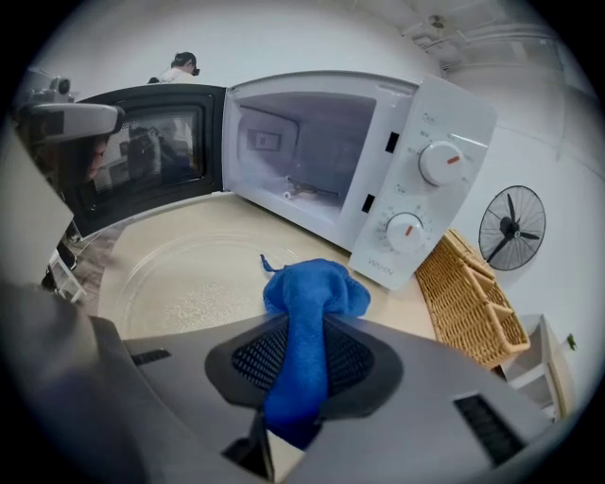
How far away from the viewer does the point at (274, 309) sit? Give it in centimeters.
11.2 centimeters
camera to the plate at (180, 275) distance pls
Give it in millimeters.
144 millimeters
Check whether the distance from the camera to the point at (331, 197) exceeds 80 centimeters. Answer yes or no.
no
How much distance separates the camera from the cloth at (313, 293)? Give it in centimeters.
10.1 centimeters
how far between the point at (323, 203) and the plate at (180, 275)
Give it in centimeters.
28.6 centimeters
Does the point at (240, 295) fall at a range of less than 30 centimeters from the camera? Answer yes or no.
yes
